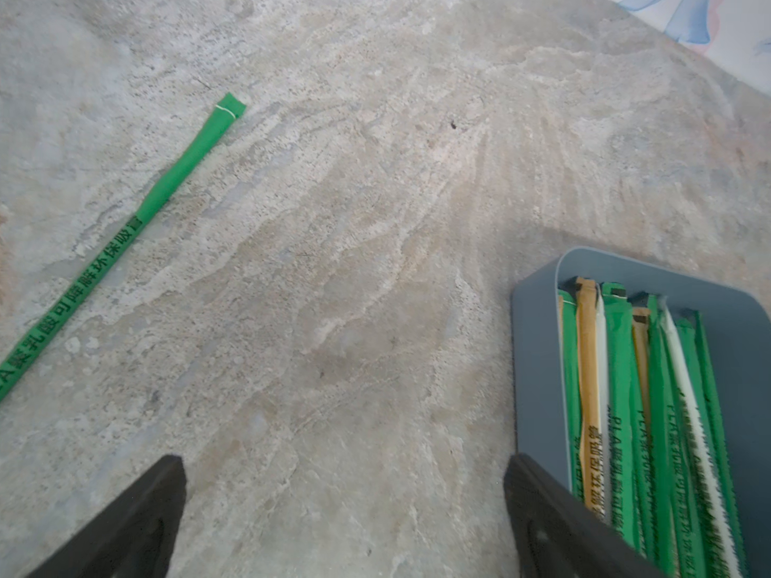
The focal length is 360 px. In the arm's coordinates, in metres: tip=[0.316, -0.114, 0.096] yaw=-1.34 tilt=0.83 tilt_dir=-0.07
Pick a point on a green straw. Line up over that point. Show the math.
Green straw: at (84, 279)
Spot straight below the gripper: (298, 433)
Gap right in the image ≈ -0.098 m
Gap up in the image ≈ 0.062 m
Image right, in the arm's axes = (cos(yaw), sin(yaw)) = (cos(-1.34), sin(-1.34)) = (0.229, -0.973)
Image up, in the arm's axes = (-sin(yaw), cos(yaw)) = (0.973, 0.229)
Move = gap right × image right + gap up × image up = -0.098 × (0.229, -0.973) + 0.062 × (0.973, 0.229) = (0.038, 0.110) m
Goal = tip + move = (0.316, -0.114) + (0.038, 0.110) = (0.354, -0.004) m
Length of the move = √(0.038² + 0.110²) = 0.116 m
Lined up before moving (within 0.02 m)? 0.116 ≥ 0.02, so no
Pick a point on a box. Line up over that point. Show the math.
Box: at (532, 340)
Spot straight below the gripper: (298, 433)
Gap right in the image ≈ 0.126 m
Gap up in the image ≈ 0.042 m
Image right, in the arm's axes = (cos(yaw), sin(yaw)) = (cos(-1.34), sin(-1.34)) = (0.229, -0.973)
Image up, in the arm's axes = (-sin(yaw), cos(yaw)) = (0.973, 0.229)
Move = gap right × image right + gap up × image up = 0.126 × (0.229, -0.973) + 0.042 × (0.973, 0.229) = (0.070, -0.113) m
Goal = tip + move = (0.316, -0.114) + (0.070, -0.113) = (0.386, -0.227) m
Length of the move = √(0.070² + (-0.113)²) = 0.133 m
Lined up before moving (within 0.02 m)? 0.133 ≥ 0.02, so no
